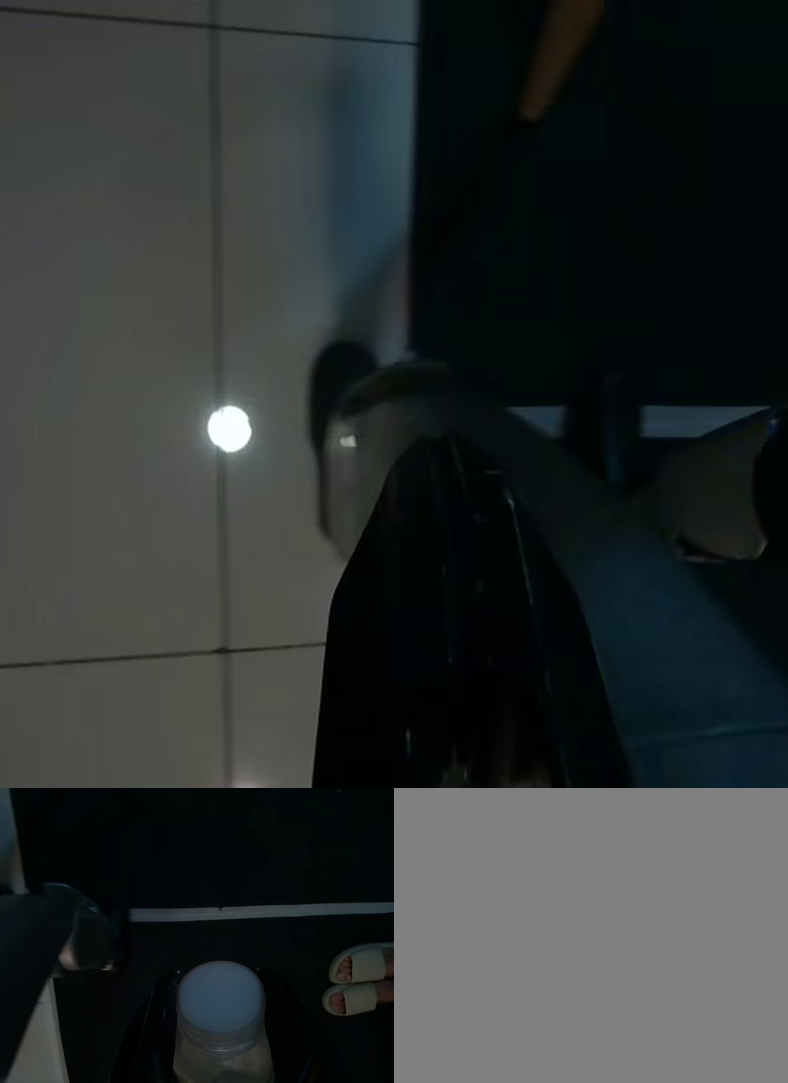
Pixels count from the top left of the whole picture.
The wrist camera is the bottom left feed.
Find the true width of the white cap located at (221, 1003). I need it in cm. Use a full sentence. Width-wise, the white cap located at (221, 1003) comes in at 2.9 cm.
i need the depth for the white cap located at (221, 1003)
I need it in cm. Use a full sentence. The distance between the camera and the white cap located at (221, 1003) comes out to 8.1 cm.
